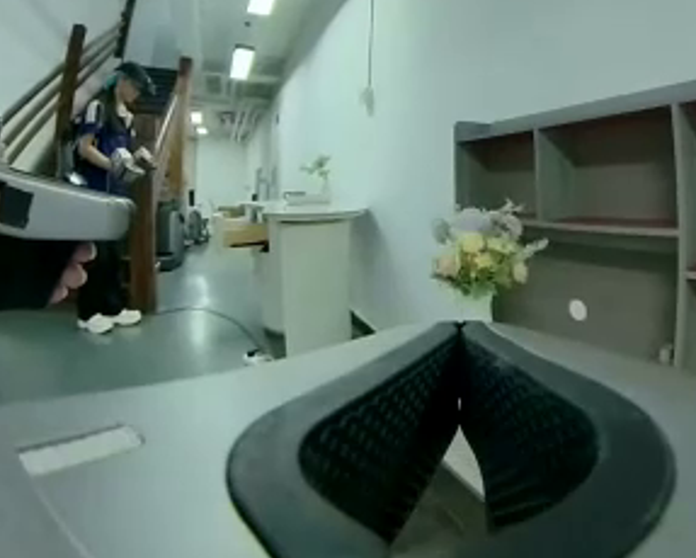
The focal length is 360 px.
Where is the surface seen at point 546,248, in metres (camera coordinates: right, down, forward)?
(0.483, -0.052, 0.824)

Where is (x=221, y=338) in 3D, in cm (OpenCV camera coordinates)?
(-72.1, 35.5, 225.6)

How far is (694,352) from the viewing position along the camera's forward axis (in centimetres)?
47.4

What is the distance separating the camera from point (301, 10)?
303.1cm

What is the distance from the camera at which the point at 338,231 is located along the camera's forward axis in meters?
1.498

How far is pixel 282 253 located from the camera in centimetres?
151.7

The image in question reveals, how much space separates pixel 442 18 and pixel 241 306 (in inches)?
90.03

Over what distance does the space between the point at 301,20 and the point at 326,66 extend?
1.372 meters

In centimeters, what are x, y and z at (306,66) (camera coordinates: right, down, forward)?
(-46.7, -185.1, 299.1)

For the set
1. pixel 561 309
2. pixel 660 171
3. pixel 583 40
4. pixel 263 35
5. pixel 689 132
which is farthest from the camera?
pixel 263 35

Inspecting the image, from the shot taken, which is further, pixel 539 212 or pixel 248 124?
pixel 248 124

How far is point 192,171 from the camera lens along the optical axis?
4.533 metres

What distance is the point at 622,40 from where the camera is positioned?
48.3 cm

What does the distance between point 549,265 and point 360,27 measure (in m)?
1.768

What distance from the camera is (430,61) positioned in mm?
1175

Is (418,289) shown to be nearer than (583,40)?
No

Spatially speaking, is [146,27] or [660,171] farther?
[146,27]

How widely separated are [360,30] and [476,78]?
1216 mm

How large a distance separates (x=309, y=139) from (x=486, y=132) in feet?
7.855

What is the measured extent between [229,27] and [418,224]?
3687 millimetres

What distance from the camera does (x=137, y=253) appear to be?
2.556 metres

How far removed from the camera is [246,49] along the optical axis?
10.979 ft

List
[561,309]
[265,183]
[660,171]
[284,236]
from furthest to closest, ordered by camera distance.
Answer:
[265,183]
[284,236]
[561,309]
[660,171]
